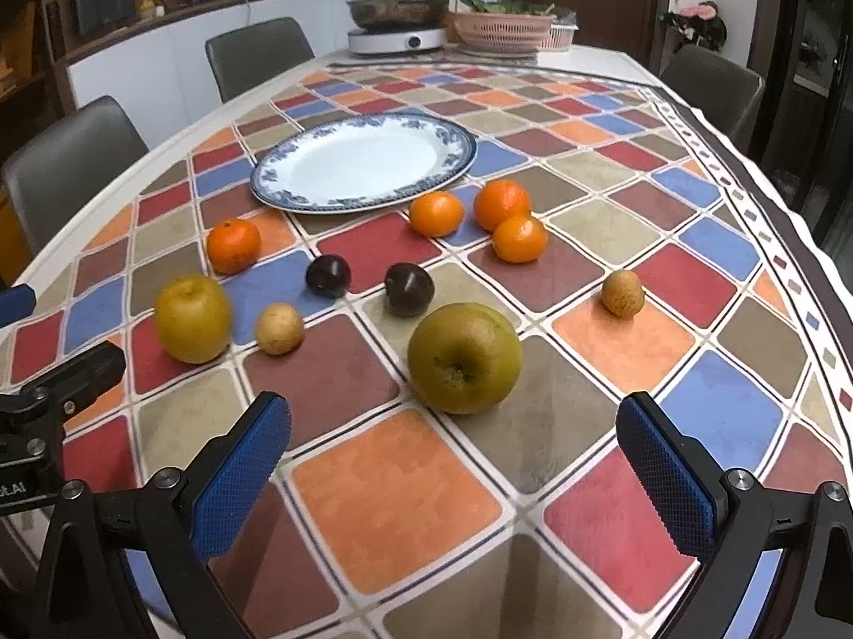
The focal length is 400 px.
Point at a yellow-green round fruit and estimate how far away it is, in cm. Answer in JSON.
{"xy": [464, 357], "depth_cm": 15.2}
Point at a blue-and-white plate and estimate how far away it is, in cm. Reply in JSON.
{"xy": [357, 163], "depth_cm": 35.8}
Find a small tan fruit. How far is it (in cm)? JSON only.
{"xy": [621, 290], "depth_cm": 20.5}
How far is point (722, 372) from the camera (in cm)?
18.3
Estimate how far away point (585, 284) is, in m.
0.24
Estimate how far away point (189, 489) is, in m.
0.06
